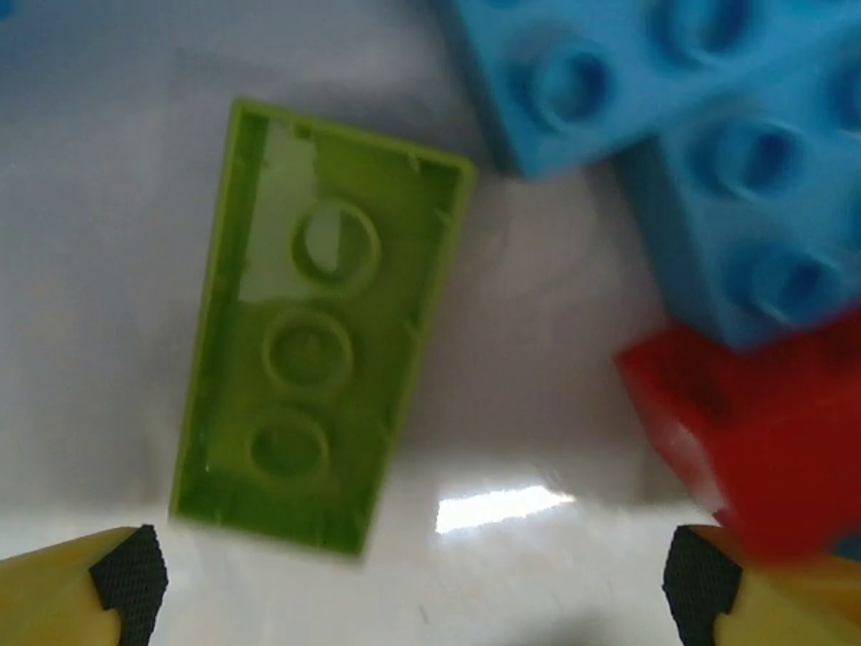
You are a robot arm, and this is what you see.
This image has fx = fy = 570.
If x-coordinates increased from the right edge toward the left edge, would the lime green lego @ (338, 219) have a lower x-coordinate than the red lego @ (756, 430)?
no
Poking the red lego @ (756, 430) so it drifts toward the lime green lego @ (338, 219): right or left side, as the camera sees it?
right
